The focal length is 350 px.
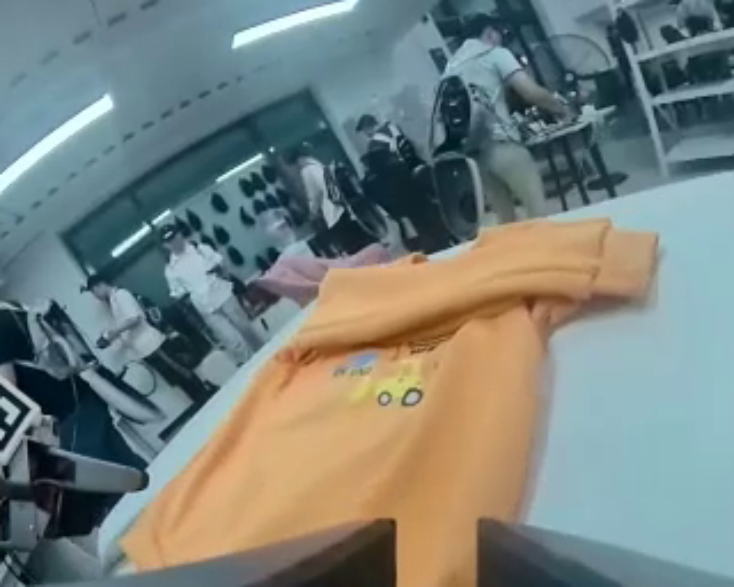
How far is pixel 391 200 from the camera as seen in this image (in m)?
2.35

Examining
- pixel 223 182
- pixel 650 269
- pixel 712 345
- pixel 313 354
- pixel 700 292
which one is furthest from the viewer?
pixel 223 182

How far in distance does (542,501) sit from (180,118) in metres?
4.76

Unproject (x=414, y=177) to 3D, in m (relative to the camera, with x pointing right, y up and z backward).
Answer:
(0.285, 0.748, -2.213)

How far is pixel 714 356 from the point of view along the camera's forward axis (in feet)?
0.37

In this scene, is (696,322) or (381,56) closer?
(696,322)

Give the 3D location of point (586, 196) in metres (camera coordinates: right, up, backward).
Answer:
(1.257, 0.627, -1.799)

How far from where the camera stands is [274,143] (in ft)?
14.54

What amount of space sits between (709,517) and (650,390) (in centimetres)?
6.9

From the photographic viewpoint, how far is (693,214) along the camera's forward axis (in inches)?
9.04

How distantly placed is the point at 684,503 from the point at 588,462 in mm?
44

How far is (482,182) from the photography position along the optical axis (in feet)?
5.80

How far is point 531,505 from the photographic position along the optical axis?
0.387ft

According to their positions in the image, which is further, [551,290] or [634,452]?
[551,290]

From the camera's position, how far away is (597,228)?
0.25 m

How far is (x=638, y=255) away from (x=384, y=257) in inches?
81.89

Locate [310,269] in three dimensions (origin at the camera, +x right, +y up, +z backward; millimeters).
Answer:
(-371, 161, -2341)

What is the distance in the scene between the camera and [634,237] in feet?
0.76

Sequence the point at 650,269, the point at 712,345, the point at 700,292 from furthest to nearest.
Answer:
the point at 650,269, the point at 700,292, the point at 712,345

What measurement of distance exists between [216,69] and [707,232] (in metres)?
4.23

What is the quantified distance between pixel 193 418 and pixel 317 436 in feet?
1.41

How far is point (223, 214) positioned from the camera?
4281mm

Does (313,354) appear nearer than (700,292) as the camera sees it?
No
